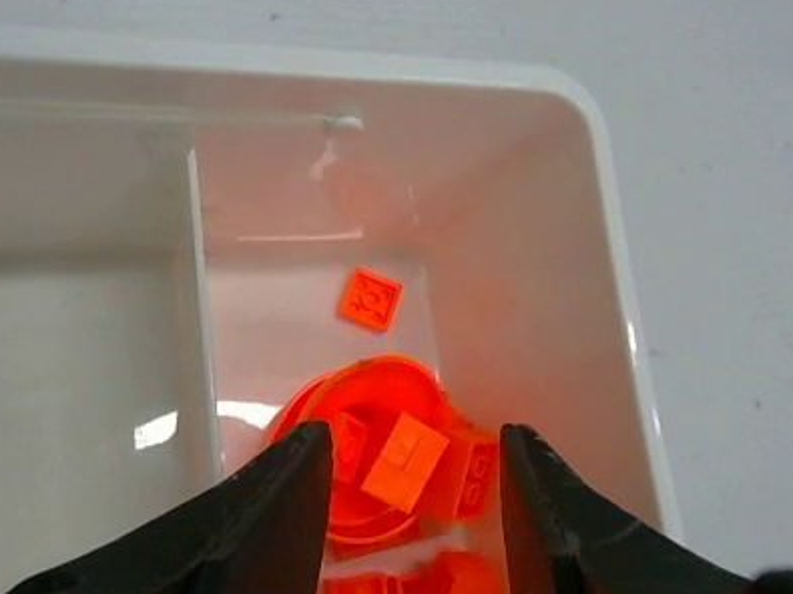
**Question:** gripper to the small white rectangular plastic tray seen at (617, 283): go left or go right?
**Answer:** right

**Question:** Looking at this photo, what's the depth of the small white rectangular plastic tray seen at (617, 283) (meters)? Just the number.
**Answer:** 0.171

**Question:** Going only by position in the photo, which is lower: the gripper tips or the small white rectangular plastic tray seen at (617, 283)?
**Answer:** the gripper tips

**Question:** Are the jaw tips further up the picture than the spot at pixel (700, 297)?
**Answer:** no

